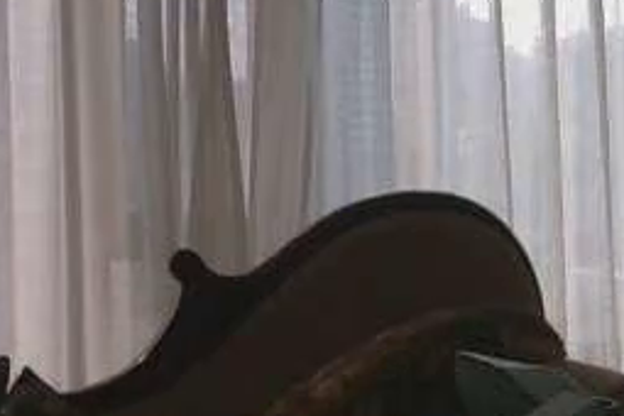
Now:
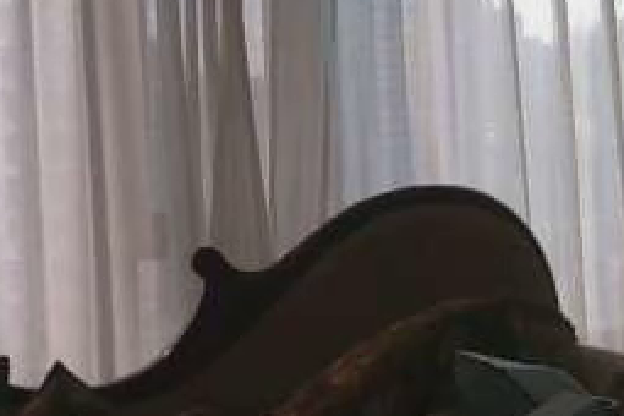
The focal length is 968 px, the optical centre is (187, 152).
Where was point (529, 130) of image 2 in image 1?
[514, 138]
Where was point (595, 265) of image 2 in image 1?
[577, 277]
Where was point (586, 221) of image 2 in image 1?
[569, 232]
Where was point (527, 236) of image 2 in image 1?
[513, 244]
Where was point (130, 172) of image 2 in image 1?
[106, 171]
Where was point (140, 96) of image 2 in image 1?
[119, 92]
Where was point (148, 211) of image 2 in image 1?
[123, 211]
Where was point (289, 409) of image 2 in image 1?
out of view
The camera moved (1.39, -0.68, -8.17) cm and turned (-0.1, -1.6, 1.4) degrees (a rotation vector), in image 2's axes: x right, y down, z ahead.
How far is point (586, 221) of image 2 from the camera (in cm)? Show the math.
Same point in image 1: (569, 232)
Lens distortion: small
Corrected for the turn = (569, 232) rotated by (0.1, 1.6, -1.4) degrees = (602, 221)
Shift in x = 602 - 586 = 16 px
Pixels from centre = 602 - 187 = 415 px
Depth = (focal length · move right - pixels from centre · move ahead) / shift = (968 · 1.39 - 415 · (-8.17)) / 16 = (1345.52 - (-3390.55)) / 16 = 4736.07 / 16 = 296.0 cm
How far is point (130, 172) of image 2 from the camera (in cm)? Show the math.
Same point in image 1: (106, 171)
Lens distortion: small
Corrected for the turn = (106, 171) rotated by (0.1, 1.6, -1.4) degrees = (134, 171)
Shift in x = 134 - 130 = 4 px, too small to triangulate
Depth ≈ 258.7 cm
